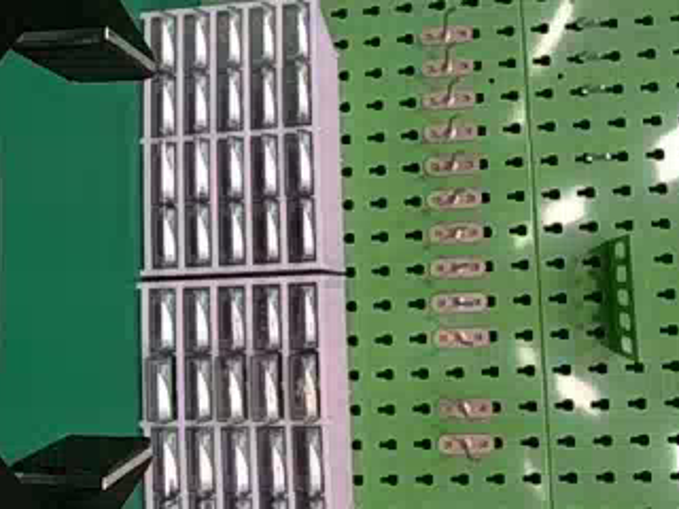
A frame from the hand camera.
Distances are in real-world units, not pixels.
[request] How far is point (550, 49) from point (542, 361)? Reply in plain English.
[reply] Estimated: 45.2 cm.
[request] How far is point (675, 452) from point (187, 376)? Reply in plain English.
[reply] Estimated: 64.3 cm.
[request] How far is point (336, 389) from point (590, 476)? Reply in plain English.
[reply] Estimated: 37.4 cm.
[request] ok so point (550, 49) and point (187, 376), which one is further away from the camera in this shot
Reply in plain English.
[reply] My answer is point (550, 49).
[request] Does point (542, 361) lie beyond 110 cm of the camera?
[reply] Nope
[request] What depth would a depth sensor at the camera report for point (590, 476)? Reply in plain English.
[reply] 59.2 cm, roughly.
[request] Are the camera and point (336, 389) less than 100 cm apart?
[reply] Yep
